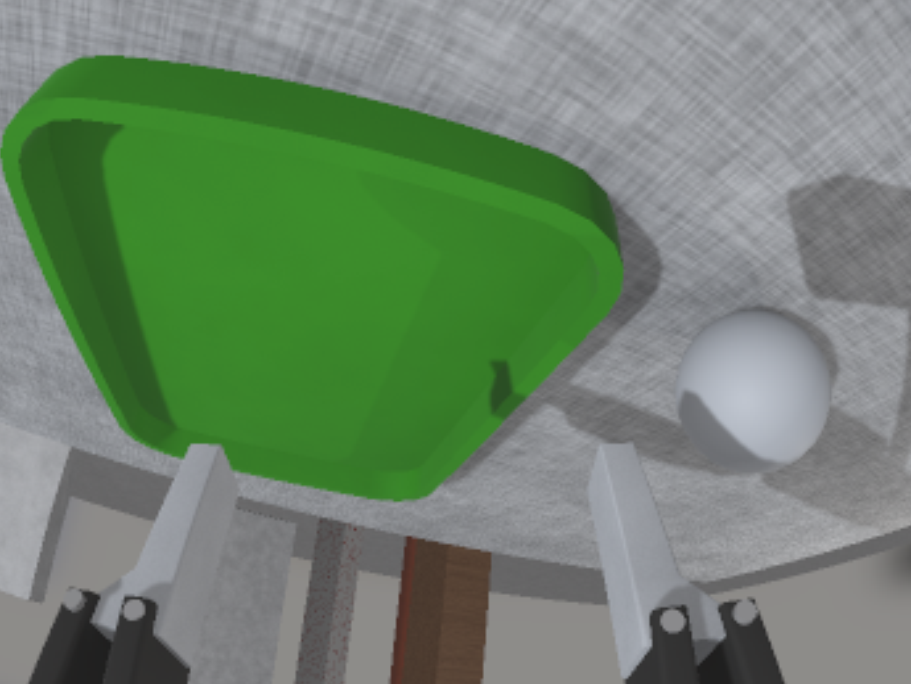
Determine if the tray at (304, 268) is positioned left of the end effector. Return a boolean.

true

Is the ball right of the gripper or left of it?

Confirmed: right.

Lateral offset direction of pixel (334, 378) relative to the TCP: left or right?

Easy: left.

